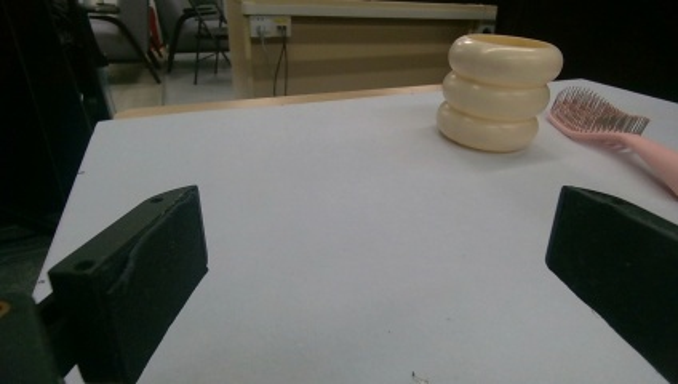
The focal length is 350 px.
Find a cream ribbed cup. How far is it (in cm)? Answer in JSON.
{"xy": [499, 90], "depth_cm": 31.8}
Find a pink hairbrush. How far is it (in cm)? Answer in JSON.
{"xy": [616, 132], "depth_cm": 36.3}
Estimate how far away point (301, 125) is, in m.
0.39
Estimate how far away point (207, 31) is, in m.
2.96
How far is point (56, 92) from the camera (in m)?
1.11
